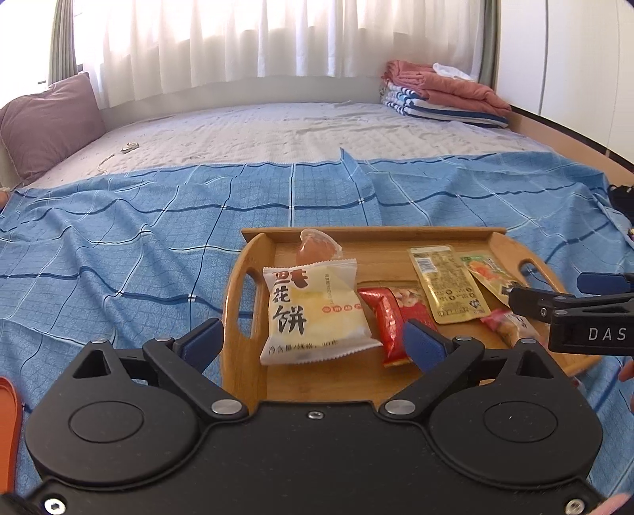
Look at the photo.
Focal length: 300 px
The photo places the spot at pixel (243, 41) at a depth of 45.0 inches.
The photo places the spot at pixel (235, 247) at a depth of 14.5 inches.
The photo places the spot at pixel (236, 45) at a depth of 45.2 inches.
